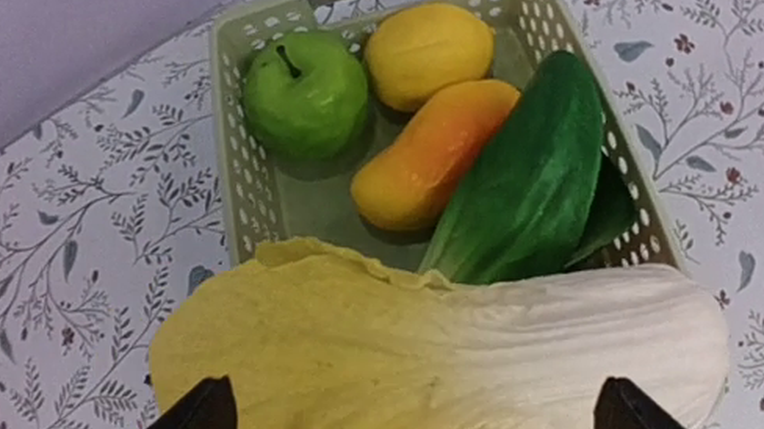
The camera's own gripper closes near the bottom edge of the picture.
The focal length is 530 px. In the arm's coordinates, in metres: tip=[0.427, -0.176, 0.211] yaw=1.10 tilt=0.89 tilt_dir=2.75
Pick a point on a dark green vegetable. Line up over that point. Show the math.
Dark green vegetable: at (517, 212)
Where the gripper would land: (436, 395)
Gap right in the picture ≈ 0.034 m
Gap up in the picture ≈ 0.078 m
Picture right, in the arm's axes = (cos(yaw), sin(yaw)) = (cos(1.10), sin(1.10)) = (0.454, 0.891)
Picture up, in the arm's axes = (-sin(yaw), cos(yaw)) = (-0.891, 0.454)
Move = gap right · picture right + gap up · picture up = 0.034 · (0.454, 0.891) + 0.078 · (-0.891, 0.454) = (-0.054, 0.066) m
Target = tip + move = (0.427, -0.176) + (-0.054, 0.066) = (0.373, -0.110) m
Length of the move = √((-0.054)² + 0.066²) = 0.085 m
Lined up before the move (within 0.02 m)? 0.085 ≥ 0.02, so no
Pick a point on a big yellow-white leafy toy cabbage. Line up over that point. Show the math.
Big yellow-white leafy toy cabbage: at (406, 396)
Where the gripper would land: (436, 395)
Gap right in the picture ≈ -0.010 m
Gap up in the picture ≈ -0.001 m
Picture right, in the arm's axes = (cos(yaw), sin(yaw)) = (cos(1.10), sin(1.10)) = (0.454, 0.891)
Picture up, in the arm's axes = (-sin(yaw), cos(yaw)) = (-0.891, 0.454)
Move = gap right · picture right + gap up · picture up = -0.010 · (0.454, 0.891) + (-0.001) · (-0.891, 0.454) = (-0.004, -0.009) m
Target = tip + move = (0.427, -0.176) + (-0.004, -0.009) = (0.423, -0.185) m
Length of the move = √((-0.004)² + (-0.009)²) = 0.010 m
Lined up before the move (within 0.02 m)? 0.010 < 0.02, so yes
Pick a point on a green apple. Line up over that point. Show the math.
Green apple: at (304, 83)
Where the gripper would land: (436, 395)
Gap right in the picture ≈ -0.077 m
Gap up in the picture ≈ 0.164 m
Picture right, in the arm's axes = (cos(yaw), sin(yaw)) = (cos(1.10), sin(1.10)) = (0.454, 0.891)
Picture up, in the arm's axes = (-sin(yaw), cos(yaw)) = (-0.891, 0.454)
Move = gap right · picture right + gap up · picture up = -0.077 · (0.454, 0.891) + 0.164 · (-0.891, 0.454) = (-0.181, 0.006) m
Target = tip + move = (0.427, -0.176) + (-0.181, 0.006) = (0.246, -0.170) m
Length of the move = √((-0.181)² + 0.006²) = 0.181 m
Lined up before the move (within 0.02 m)? 0.181 ≥ 0.02, so no
